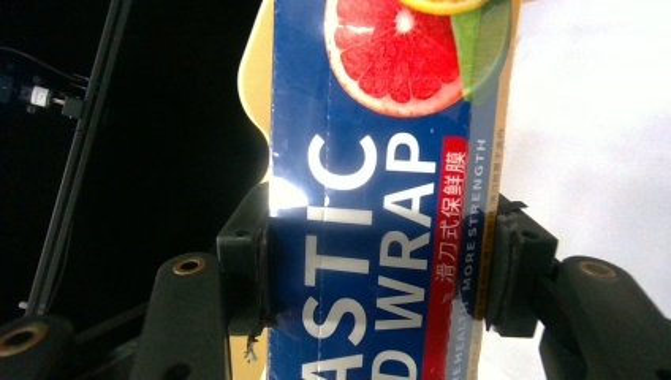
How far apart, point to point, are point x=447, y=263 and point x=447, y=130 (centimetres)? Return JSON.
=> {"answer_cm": 3}
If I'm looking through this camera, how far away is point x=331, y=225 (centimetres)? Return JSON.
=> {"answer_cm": 8}
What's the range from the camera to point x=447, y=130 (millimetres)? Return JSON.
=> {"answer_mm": 71}
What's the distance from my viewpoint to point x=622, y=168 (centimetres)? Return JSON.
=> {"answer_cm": 24}
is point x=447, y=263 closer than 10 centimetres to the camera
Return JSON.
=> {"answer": true}
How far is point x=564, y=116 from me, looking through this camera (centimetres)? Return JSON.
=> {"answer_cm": 28}
